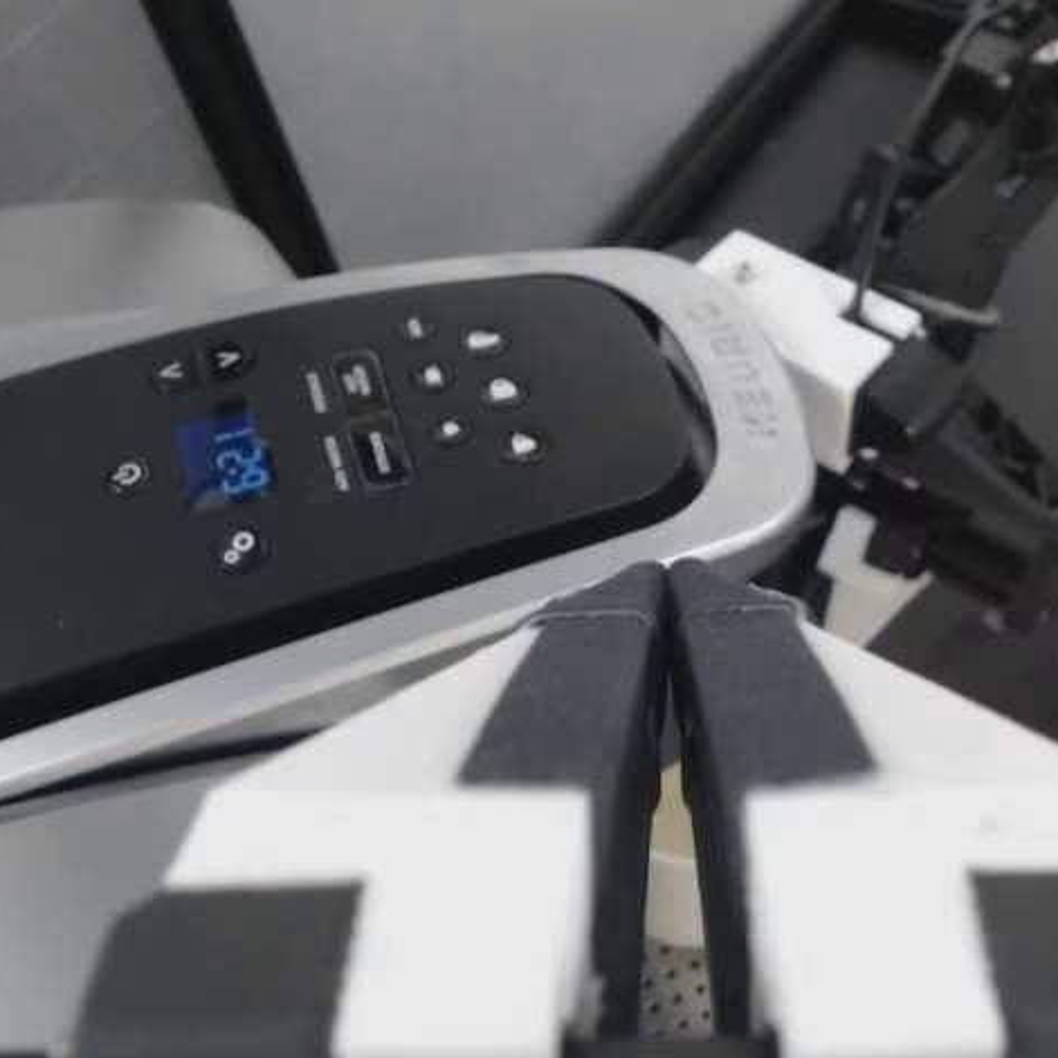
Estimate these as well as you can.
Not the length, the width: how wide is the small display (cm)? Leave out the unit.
1.7
